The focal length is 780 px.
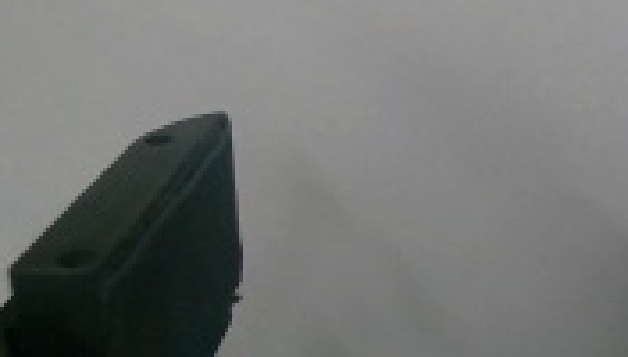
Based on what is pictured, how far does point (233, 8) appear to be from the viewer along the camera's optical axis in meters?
0.148

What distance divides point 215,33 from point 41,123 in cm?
3.4

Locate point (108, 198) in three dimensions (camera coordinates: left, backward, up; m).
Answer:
(0.019, -0.079, -0.002)

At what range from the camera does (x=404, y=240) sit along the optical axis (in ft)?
0.402

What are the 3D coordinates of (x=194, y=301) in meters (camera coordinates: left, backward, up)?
(0.012, -0.084, -0.012)

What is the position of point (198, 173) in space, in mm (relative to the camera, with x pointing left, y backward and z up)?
(12, -86, 1)

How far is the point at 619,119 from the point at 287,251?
0.193ft

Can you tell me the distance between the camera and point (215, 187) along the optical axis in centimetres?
9.0

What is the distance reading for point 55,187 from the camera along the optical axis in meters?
0.138

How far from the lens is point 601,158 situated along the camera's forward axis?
0.122 m

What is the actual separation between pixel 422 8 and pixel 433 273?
51 millimetres

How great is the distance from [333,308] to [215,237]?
36 millimetres

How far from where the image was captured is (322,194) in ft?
0.422

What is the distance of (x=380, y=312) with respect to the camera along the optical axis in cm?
11.9

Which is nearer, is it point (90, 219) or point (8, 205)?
point (90, 219)

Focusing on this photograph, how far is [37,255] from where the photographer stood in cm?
7.0

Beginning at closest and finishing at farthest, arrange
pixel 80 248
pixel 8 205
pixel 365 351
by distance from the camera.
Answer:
pixel 80 248 < pixel 365 351 < pixel 8 205

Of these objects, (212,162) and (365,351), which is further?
(365,351)

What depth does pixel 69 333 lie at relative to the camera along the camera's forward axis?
0.068 m

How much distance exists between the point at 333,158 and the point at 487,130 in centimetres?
2.6

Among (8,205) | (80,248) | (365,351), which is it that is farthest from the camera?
(8,205)

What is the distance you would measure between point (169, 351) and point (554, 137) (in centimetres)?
7.5
